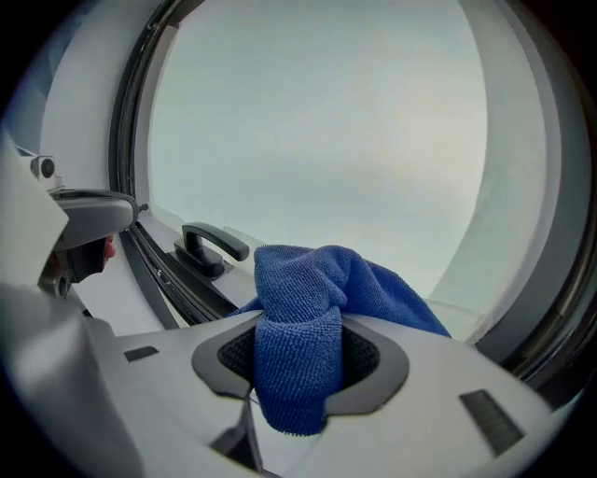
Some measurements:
(1) Give me the range from the camera to the blue cloth at pixel 312,317. Roughly is fine. Answer in a sentence.
Solution: The blue cloth at pixel 312,317 sits 7 centimetres from the camera.
(2) Give me the range from the camera to the surface at 323,338. Roughly is fine. Answer in a sentence.
Solution: The surface at 323,338 sits 6 centimetres from the camera.
(3) Give me the range from the camera to the surface at 329,306. Roughly is fine. Answer in a sentence.
Solution: The surface at 329,306 sits 8 centimetres from the camera.
(4) Give me the range from the camera to the surface at 347,315. Roughly is fine. Answer in a sentence.
Solution: The surface at 347,315 sits 8 centimetres from the camera.
(5) Give me the range from the camera to the surface at 313,276. Roughly is fine. Answer in a sentence.
Solution: The surface at 313,276 sits 9 centimetres from the camera.
(6) Give me the range from the camera to the surface at 282,363. Roughly is fine. Answer in a sentence.
Solution: The surface at 282,363 sits 6 centimetres from the camera.
(7) Compute the depth of the surface at 345,283 in camera coordinates. Roughly is fine. Answer in a sentence.
Solution: From where the picture was taken, the surface at 345,283 is about 10 centimetres away.
